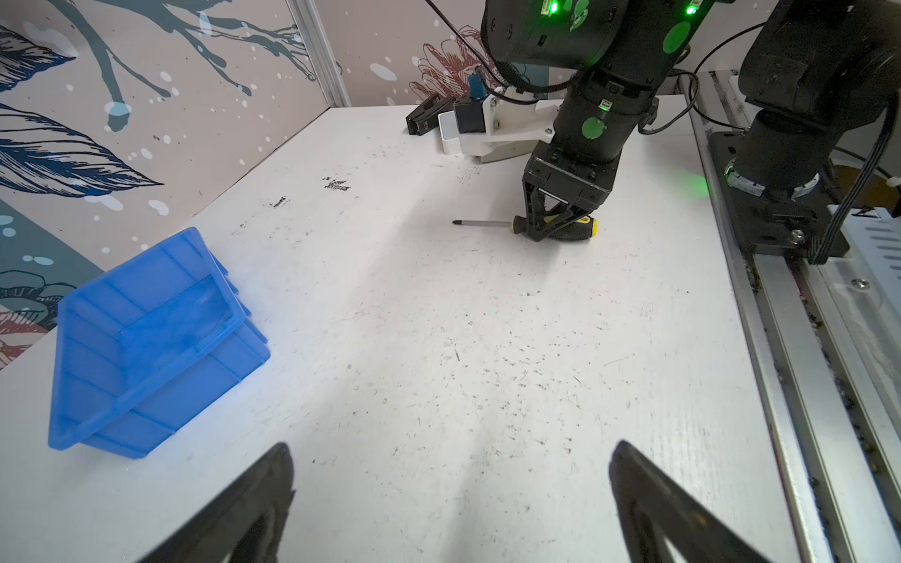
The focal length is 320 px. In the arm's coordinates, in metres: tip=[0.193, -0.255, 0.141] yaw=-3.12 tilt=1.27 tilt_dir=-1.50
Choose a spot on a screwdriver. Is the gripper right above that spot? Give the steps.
Screwdriver: at (583, 229)
Going straight down, the gripper lands at: (489, 534)
Offset right in the image ≈ 0.117 m
Offset up in the image ≈ 0.222 m
Image right, in the arm's axes = (cos(yaw), sin(yaw)) = (cos(-3.12), sin(-3.12)) = (-1.000, -0.022)
Image up, in the arm's axes = (-sin(yaw), cos(yaw)) = (0.022, -1.000)
Move = offset right × image right + offset up × image up = 0.117 × (-1.000, -0.022) + 0.222 × (0.022, -1.000) = (-0.112, -0.225) m
Goal = tip + move = (0.193, -0.255) + (-0.112, -0.225) = (0.081, -0.480) m
Length of the move = √((-0.112)² + (-0.225)²) = 0.251 m
Lined up (within 0.02 m)? 0.251 ≥ 0.02, so no
